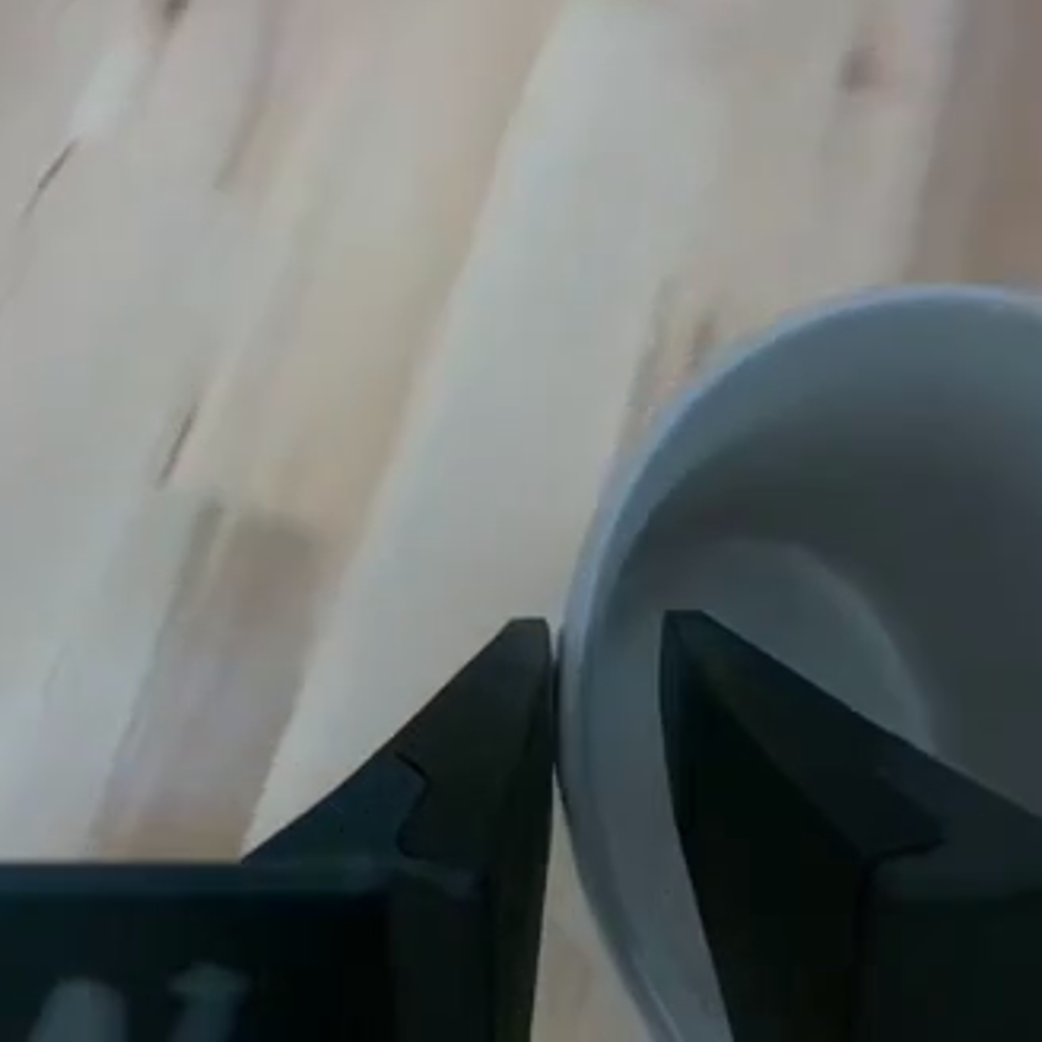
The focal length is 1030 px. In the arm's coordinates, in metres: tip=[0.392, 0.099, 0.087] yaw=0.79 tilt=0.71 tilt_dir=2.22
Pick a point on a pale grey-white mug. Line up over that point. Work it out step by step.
Pale grey-white mug: pixel (951, 490)
Going straight down, the gripper lands at: (505, 746)
Offset right in the image: about 0.055 m
Offset up in the image: about 0.028 m
Image right, in the arm's axes = (cos(yaw), sin(yaw)) = (cos(0.79), sin(0.79)) = (0.704, 0.710)
Image up, in the arm's axes = (-sin(yaw), cos(yaw)) = (-0.710, 0.704)
Move = offset right * image right + offset up * image up = 0.055 * (0.704, 0.710) + 0.028 * (-0.710, 0.704) = (0.019, 0.059) m
New position = tip + move = (0.392, 0.099) + (0.019, 0.059) = (0.411, 0.158) m
Distance to move = sqrt(0.019^2 + 0.059^2) = 0.062 m
Lined up before moving (within 0.02 m)? 0.062 >= 0.02, so no
